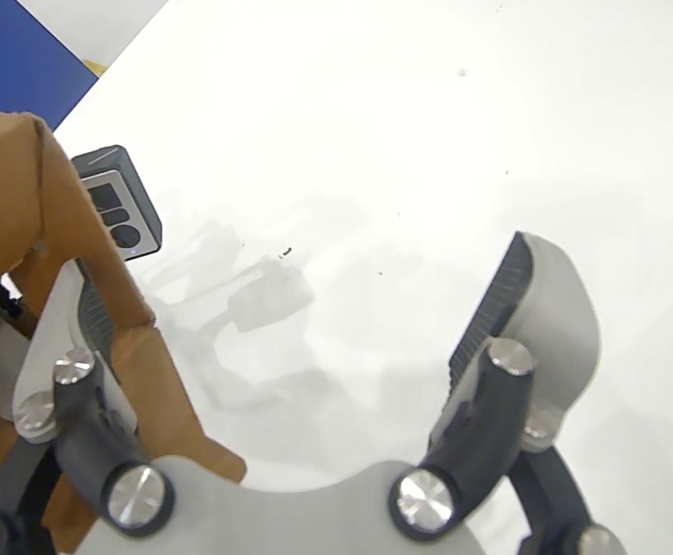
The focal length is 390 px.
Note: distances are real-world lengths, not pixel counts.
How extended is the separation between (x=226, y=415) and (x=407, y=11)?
0.404 m

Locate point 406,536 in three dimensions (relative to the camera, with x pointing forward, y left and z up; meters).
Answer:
(0.059, -0.010, -0.036)

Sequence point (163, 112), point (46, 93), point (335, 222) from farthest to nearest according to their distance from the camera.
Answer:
point (46, 93)
point (163, 112)
point (335, 222)

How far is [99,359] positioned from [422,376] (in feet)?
0.666

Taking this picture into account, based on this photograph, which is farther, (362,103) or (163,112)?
(163,112)

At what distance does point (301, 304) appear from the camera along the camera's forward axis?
0.292m

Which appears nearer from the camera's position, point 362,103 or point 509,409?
point 509,409

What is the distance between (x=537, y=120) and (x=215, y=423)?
0.314 meters

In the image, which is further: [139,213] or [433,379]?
[433,379]

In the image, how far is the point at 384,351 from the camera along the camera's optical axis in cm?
26.3

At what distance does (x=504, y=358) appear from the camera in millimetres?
79

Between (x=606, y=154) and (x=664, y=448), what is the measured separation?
0.173m

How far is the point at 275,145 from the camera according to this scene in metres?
0.360

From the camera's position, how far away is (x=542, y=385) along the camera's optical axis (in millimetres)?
85

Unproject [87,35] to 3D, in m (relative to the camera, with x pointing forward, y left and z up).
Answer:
(2.185, 1.602, 1.589)

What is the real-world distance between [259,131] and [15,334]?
0.308 metres

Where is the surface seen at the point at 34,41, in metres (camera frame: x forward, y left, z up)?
(0.978, 0.903, 0.715)

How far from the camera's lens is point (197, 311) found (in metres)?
0.314

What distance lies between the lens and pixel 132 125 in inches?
17.69

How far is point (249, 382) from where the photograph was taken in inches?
11.02

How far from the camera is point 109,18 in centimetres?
218.3

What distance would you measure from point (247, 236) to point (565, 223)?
0.733 feet

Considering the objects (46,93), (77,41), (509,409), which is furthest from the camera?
(77,41)
